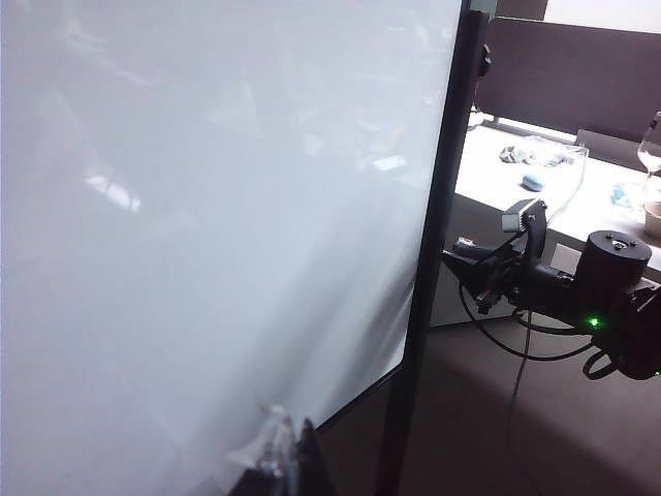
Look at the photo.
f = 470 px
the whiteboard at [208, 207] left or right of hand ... Left.
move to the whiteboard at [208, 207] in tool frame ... 89 mm to the left / 60 mm down / 250 mm forward.
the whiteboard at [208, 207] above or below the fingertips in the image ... Above.
